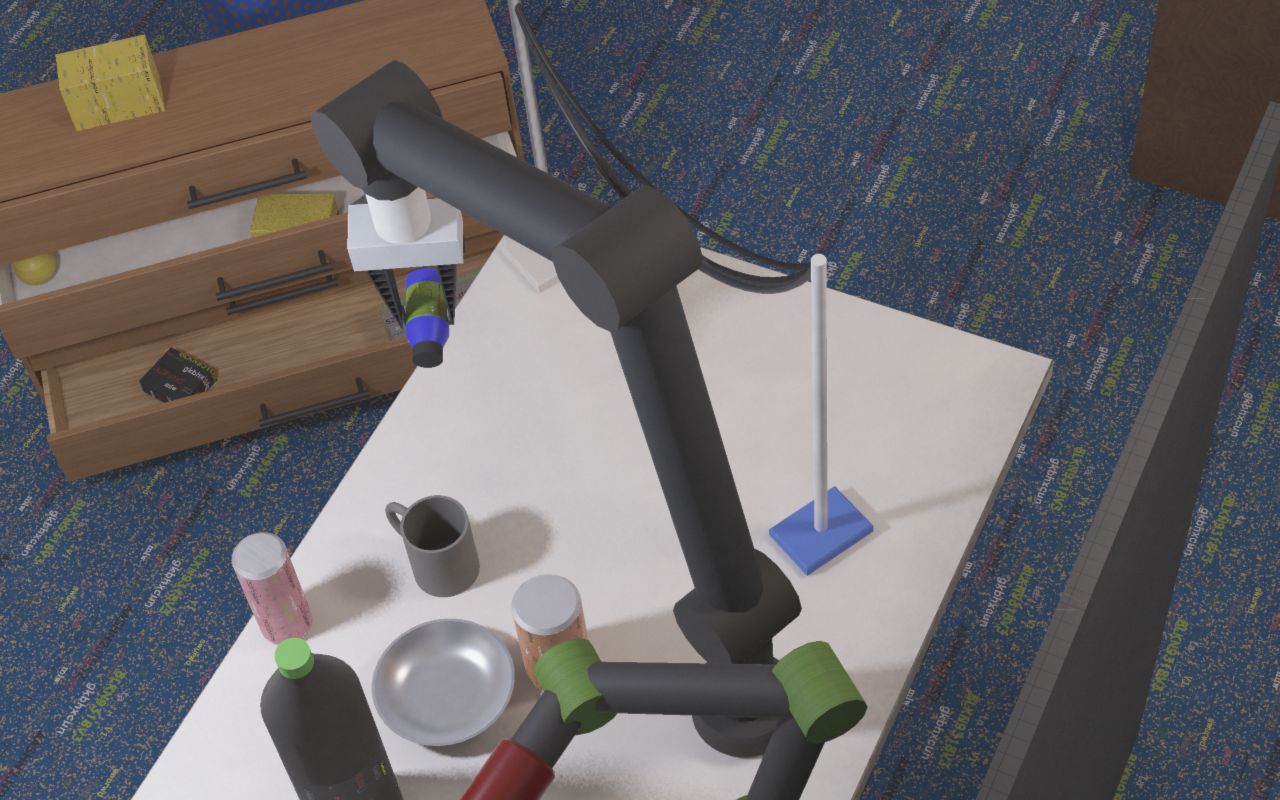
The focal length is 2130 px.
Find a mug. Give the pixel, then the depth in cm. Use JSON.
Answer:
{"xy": [437, 544], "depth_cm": 218.4}

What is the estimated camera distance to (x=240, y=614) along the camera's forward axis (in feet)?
9.942

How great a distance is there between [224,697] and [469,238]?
1109mm

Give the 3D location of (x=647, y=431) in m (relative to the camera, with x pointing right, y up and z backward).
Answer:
(0.006, -0.025, -1.721)

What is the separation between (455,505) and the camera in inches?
83.47

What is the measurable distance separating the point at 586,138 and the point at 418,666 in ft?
1.802

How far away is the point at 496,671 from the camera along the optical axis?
2082 mm

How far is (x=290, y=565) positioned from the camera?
2.053m

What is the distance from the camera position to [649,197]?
160.7 centimetres

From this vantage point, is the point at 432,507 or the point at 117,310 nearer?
the point at 432,507

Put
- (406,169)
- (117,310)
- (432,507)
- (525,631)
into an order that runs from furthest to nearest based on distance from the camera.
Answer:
(117,310) → (432,507) → (525,631) → (406,169)

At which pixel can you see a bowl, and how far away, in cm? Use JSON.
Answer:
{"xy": [443, 682], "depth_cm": 208.8}

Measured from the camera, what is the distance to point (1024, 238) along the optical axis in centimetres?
333.3

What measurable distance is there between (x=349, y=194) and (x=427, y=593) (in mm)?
1013

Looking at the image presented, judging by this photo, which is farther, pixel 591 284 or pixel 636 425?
pixel 636 425

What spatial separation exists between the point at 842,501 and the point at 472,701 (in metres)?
0.425

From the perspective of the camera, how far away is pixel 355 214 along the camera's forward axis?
6.431ft

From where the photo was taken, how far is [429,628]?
6.899 ft

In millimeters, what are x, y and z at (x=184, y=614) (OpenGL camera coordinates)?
(-649, -305, -3037)
